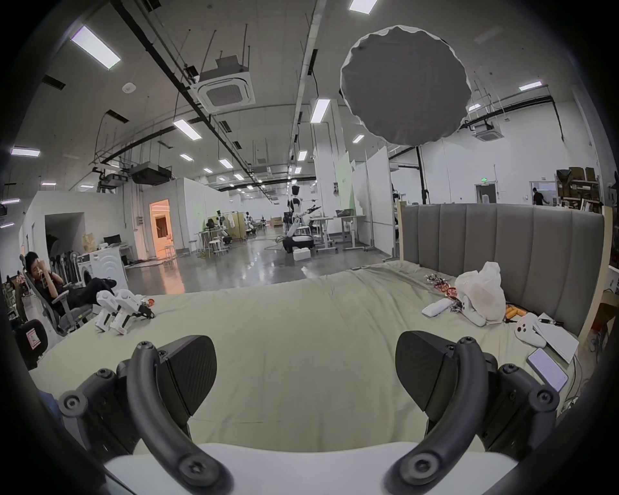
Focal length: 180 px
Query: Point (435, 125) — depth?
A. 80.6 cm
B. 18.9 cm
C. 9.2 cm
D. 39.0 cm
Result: A
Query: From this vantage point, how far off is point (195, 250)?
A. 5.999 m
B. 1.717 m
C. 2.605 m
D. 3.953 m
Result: A
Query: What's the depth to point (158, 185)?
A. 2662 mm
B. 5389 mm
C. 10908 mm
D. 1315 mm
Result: B
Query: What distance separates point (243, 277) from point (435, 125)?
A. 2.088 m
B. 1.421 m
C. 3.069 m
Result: C
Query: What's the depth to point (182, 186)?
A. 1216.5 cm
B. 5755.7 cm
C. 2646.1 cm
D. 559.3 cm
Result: D
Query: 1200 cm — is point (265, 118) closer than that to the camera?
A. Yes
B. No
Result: A
